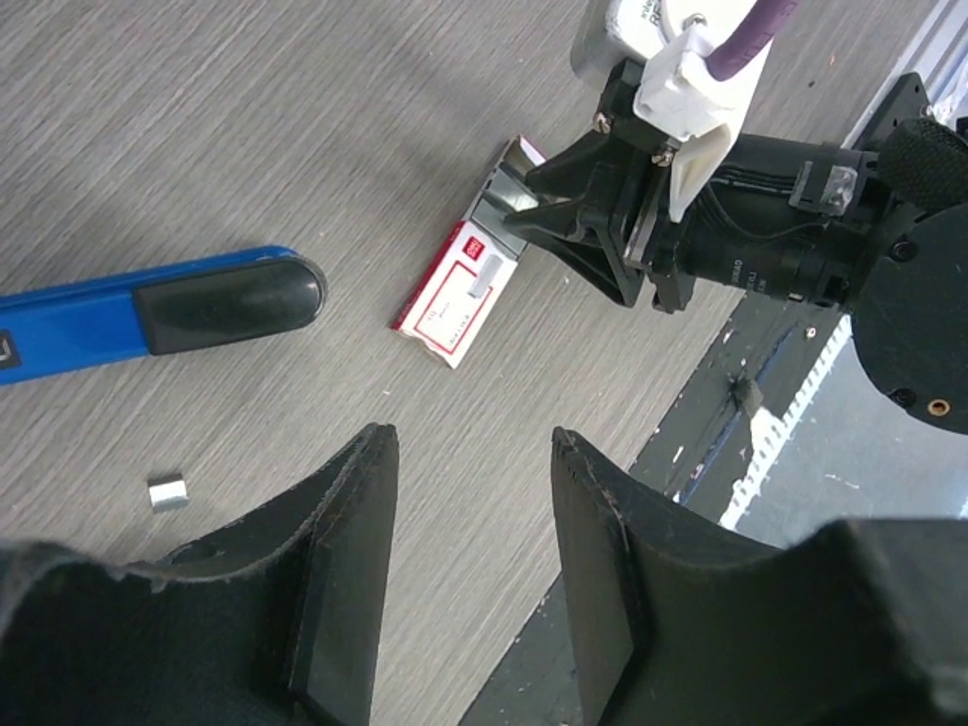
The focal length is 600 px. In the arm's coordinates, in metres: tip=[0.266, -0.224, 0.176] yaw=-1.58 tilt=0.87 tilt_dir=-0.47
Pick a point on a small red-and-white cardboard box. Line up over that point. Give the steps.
Small red-and-white cardboard box: pixel (445, 313)
Spot straight below the gripper: (320, 366)
Error right in the image ≈ 0.062 m
Error up in the image ≈ 0.025 m
Image right, in the arm's axes = (cos(yaw), sin(yaw)) = (cos(-1.58), sin(-1.58)) = (-0.009, -1.000)
Image up, in the arm's axes = (-sin(yaw), cos(yaw)) = (1.000, -0.009)
Move = error right × image right + error up × image up = 0.062 × (-0.009, -1.000) + 0.025 × (1.000, -0.009) = (0.024, -0.062) m
Goal = tip + move = (0.266, -0.224) + (0.024, -0.062) = (0.290, -0.286) m
Length of the move = √(0.024² + (-0.062)²) = 0.066 m
Lined up before moving (within 0.02 m)? 0.066 ≥ 0.02, so no
